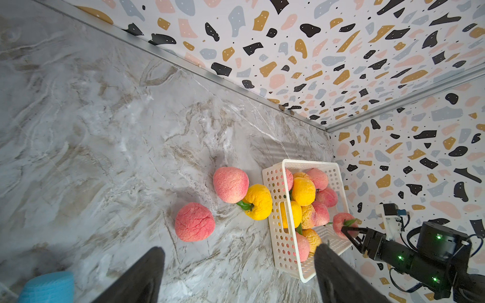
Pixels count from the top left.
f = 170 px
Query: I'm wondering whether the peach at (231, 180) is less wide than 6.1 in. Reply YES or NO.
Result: YES
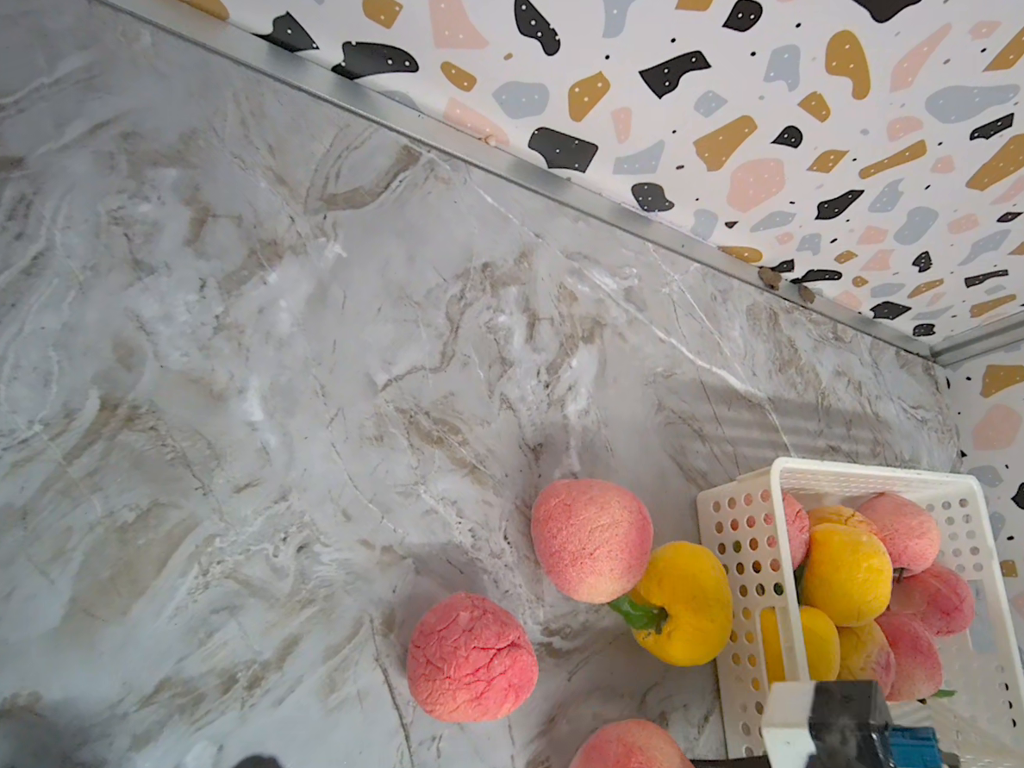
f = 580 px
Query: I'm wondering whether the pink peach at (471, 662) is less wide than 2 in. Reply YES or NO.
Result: NO
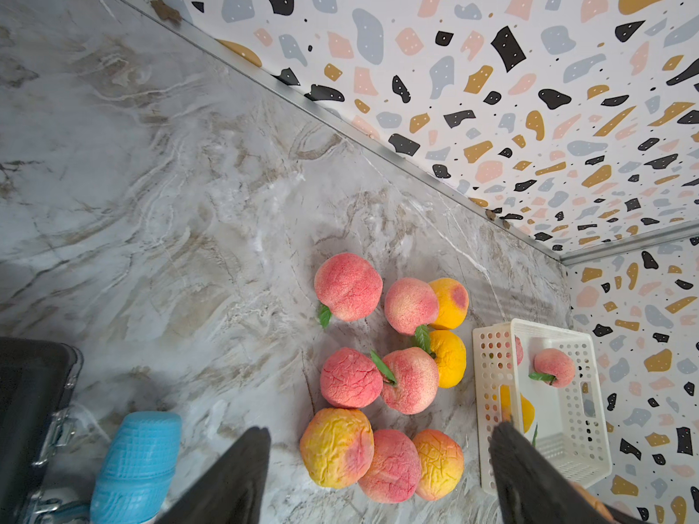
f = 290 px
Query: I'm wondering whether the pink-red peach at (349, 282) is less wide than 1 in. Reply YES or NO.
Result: NO
